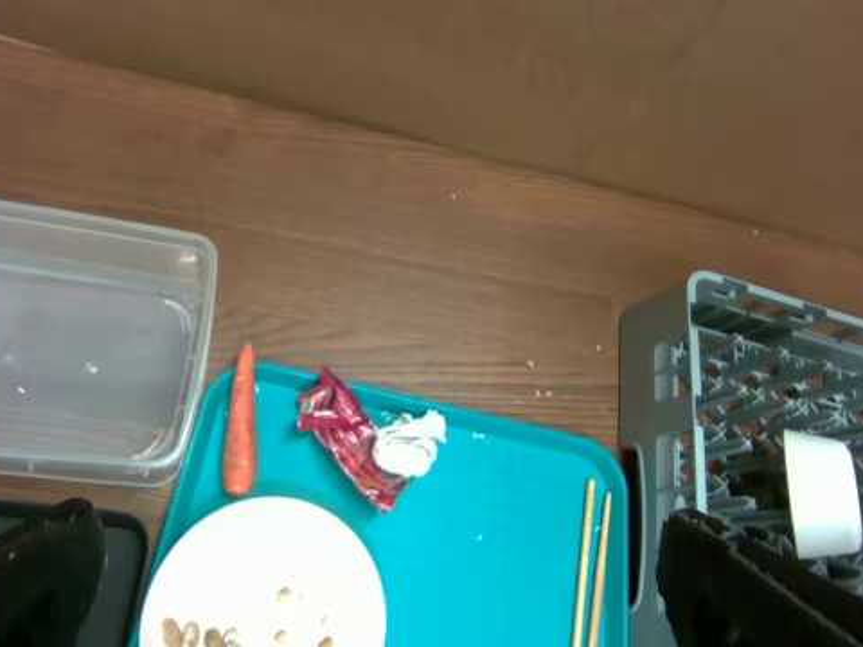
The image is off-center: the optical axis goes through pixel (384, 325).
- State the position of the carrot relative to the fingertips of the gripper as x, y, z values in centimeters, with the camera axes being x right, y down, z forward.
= (-11.7, 7.7, 38.5)
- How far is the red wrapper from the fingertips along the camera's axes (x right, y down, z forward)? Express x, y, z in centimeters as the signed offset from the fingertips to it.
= (-4.4, 4.5, 41.3)
